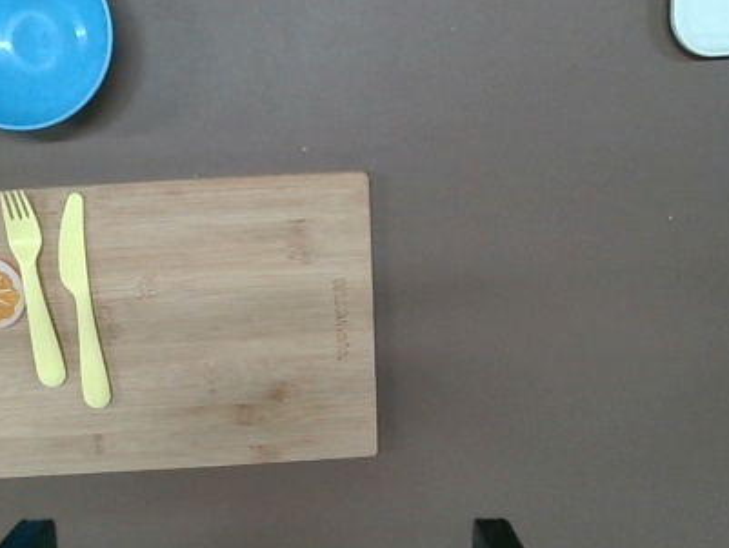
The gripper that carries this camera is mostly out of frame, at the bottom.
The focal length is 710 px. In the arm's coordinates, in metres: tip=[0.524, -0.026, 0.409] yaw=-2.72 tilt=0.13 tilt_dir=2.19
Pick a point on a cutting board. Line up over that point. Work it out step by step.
Cutting board: at (235, 286)
Going straight down, the gripper lands at: (285, 237)
Offset right in the picture ≈ -0.041 m
Offset up in the picture ≈ -0.040 m
Picture right, in the arm's axes = (cos(yaw), sin(yaw)) = (cos(-2.72), sin(-2.72)) = (-0.912, -0.409)
Picture up, in the arm's axes = (-sin(yaw), cos(yaw)) = (0.409, -0.912)
Move = offset right · picture right + offset up · picture up = -0.041 · (-0.912, -0.409) + (-0.040) · (0.409, -0.912) = (0.021, 0.053) m
Target = tip + move = (0.524, -0.026) + (0.021, 0.053) = (0.545, 0.027) m
Distance to move = √(0.021² + 0.053²) = 0.057 m
Lined up before moving (within 0.02 m)? 0.057 ≥ 0.02, so no
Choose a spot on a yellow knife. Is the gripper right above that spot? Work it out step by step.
Yellow knife: at (73, 246)
Going straight down, the gripper lands at: (285, 237)
Offset right in the picture ≈ -0.166 m
Offset up in the picture ≈ -0.003 m
Picture right, in the arm's axes = (cos(yaw), sin(yaw)) = (cos(-2.72), sin(-2.72)) = (-0.912, -0.409)
Picture up, in the arm's axes = (-sin(yaw), cos(yaw)) = (0.409, -0.912)
Move = offset right · picture right + offset up · picture up = -0.166 · (-0.912, -0.409) + (-0.003) · (0.409, -0.912) = (0.150, 0.071) m
Target = tip + move = (0.524, -0.026) + (0.150, 0.071) = (0.674, 0.045) m
Distance to move = √(0.150² + 0.071²) = 0.166 m
Lined up (within 0.02 m)? 0.166 ≥ 0.02, so no
